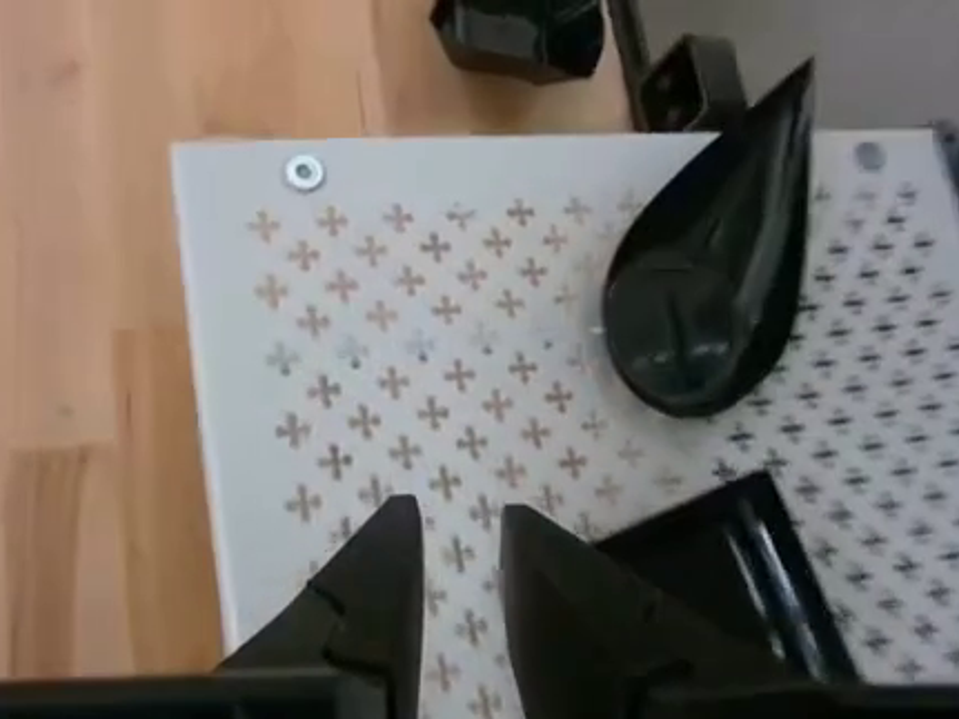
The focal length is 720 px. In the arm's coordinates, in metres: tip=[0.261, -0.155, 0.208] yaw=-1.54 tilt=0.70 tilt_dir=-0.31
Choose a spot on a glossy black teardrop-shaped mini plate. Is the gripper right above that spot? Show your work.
Glossy black teardrop-shaped mini plate: at (706, 266)
Going straight down, the gripper lands at: (299, 599)
Error right in the picture ≈ 0.071 m
Error up in the picture ≈ 0.069 m
Picture right, in the arm's axes = (cos(yaw), sin(yaw)) = (cos(-1.54), sin(-1.54)) = (0.031, -1.000)
Picture up, in the arm's axes = (-sin(yaw), cos(yaw)) = (1.000, 0.031)
Move = error right × picture right + error up × picture up = 0.071 × (0.031, -1.000) + 0.069 × (1.000, 0.031) = (0.071, -0.069) m
New position = tip + move = (0.261, -0.155) + (0.071, -0.069) = (0.332, -0.224) m
Length of the move = √(0.071² + (-0.069)²) = 0.099 m
Lined up (within 0.02 m)? 0.099 ≥ 0.02, so no
